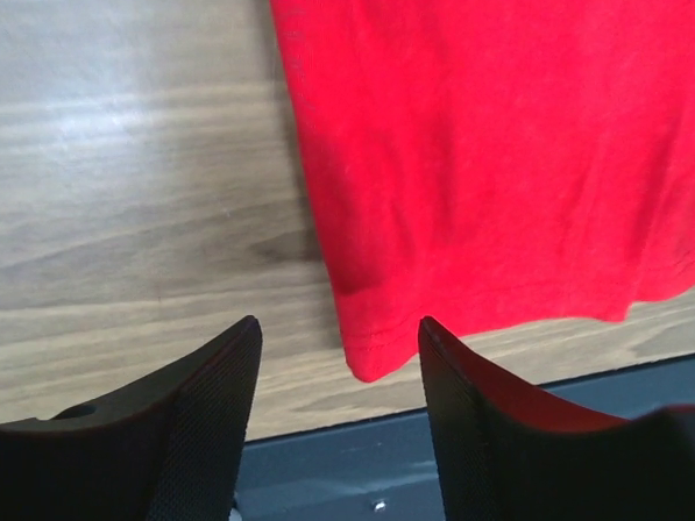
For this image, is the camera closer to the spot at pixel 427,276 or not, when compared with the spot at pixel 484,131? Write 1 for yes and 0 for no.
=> 0
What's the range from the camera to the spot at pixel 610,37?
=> Approximately 14.7 cm.
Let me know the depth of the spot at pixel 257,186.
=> It's roughly 15.2 cm from the lens.
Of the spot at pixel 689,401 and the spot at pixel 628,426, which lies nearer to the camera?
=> The spot at pixel 628,426 is closest.
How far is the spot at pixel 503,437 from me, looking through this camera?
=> I'd say 6.3 cm.
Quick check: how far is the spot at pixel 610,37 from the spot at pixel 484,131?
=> That's roughly 4.9 cm.
